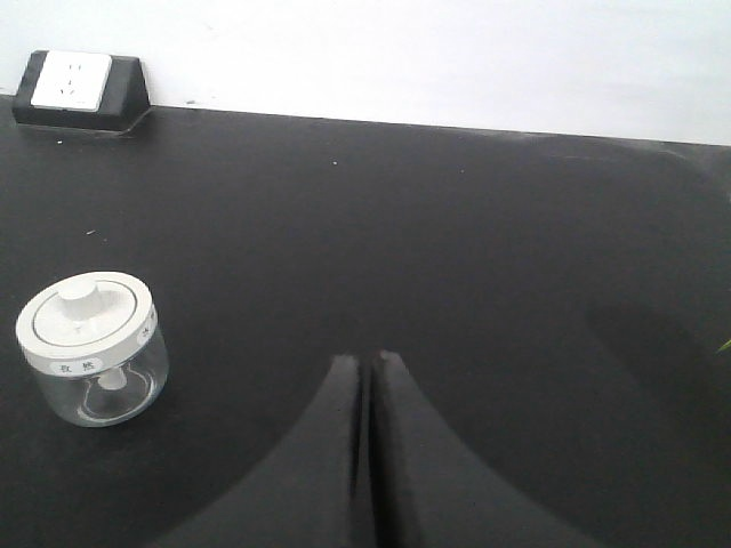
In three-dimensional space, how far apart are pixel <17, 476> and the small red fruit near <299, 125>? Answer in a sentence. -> There isn't a small red fruit in this view.
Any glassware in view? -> yep
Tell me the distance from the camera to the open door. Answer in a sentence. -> I can't tell, because I don't see any open door.
